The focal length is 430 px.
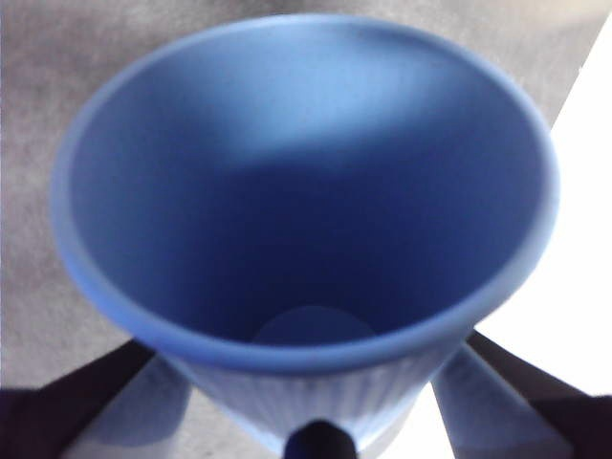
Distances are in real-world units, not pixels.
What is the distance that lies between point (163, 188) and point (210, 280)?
33mm

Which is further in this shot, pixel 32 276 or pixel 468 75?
pixel 32 276

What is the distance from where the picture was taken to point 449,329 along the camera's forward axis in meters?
0.05

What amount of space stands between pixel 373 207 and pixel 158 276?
0.189 feet

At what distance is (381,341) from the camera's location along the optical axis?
0.05m

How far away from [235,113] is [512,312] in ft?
2.37

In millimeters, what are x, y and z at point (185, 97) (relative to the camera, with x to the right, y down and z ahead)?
(-27, -28, 91)

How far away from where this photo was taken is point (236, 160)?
107 millimetres

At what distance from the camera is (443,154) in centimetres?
9.3

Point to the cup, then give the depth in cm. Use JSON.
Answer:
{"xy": [306, 192], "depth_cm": 12.0}

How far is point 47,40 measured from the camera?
139 mm

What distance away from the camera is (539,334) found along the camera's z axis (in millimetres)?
689

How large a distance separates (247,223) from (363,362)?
7.5 centimetres

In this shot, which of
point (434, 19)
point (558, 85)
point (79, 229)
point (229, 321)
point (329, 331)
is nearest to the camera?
point (79, 229)

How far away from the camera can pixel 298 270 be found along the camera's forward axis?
5.58 inches

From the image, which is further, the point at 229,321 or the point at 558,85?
the point at 558,85

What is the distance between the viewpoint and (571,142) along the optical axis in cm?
61.3

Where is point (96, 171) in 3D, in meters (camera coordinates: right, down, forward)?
(-0.037, -0.010, 0.073)
